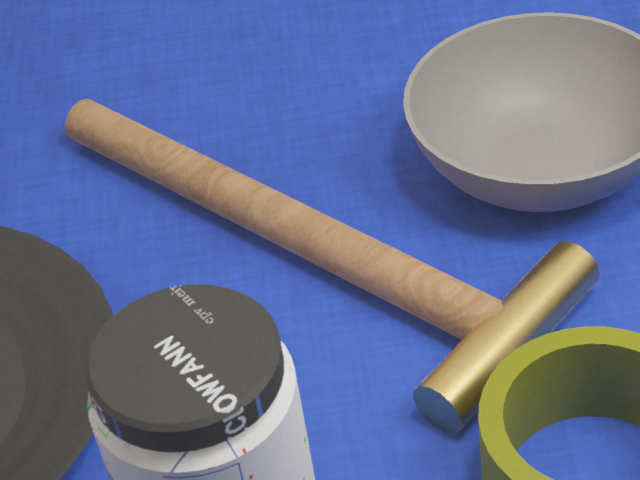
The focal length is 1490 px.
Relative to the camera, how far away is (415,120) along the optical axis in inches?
30.15

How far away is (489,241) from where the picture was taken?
75.0cm

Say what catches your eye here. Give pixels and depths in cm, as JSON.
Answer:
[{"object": "jar", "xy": [196, 390], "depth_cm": 51.2}]

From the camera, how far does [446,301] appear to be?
691mm

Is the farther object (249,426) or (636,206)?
(636,206)

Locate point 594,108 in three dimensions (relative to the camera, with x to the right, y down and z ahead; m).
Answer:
(0.147, -0.070, 0.800)

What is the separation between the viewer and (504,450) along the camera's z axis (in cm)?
59.4

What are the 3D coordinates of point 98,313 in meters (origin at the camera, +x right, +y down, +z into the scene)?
(-0.106, 0.035, 0.718)

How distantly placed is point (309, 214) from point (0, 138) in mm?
216

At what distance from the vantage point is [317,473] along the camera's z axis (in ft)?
2.153

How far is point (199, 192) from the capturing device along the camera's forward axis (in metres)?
0.775

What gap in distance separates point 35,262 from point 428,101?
0.220 m

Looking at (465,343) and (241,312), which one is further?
(465,343)

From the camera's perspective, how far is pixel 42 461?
0.659m

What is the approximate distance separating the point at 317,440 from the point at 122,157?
0.219m

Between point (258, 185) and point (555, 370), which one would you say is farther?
point (258, 185)

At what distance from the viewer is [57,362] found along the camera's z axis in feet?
2.325

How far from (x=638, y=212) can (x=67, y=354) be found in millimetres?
292
